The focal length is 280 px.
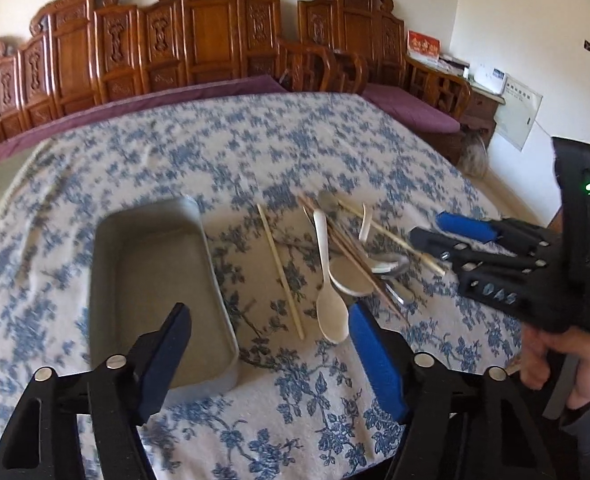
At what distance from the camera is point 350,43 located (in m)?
1.232

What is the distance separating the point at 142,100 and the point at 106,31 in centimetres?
46.1

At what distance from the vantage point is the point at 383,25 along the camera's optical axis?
1.204 meters

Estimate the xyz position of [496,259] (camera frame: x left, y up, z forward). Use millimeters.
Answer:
(-131, -13, 141)

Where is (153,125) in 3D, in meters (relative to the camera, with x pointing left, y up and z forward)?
(0.320, 0.264, 0.531)

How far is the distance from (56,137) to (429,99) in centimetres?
168.1

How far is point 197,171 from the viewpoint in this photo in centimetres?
41.6

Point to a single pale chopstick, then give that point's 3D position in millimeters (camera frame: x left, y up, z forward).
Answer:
(279, 265), at (17, -28, 306)

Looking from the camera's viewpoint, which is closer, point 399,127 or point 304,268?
point 304,268

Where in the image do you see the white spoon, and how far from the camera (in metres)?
(327, 285), 0.283 metres

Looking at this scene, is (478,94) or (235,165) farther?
(478,94)

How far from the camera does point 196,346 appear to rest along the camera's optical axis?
230 mm

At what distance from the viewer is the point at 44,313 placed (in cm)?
21.2

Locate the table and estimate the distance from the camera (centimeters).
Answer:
(227, 145), 48.1 centimeters

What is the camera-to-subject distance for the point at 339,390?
0.217m

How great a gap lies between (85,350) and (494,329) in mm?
470

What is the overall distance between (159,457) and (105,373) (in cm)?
17.2

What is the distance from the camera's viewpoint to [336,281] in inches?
10.65

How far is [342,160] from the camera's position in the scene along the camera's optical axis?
0.482 meters

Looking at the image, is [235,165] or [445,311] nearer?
[445,311]
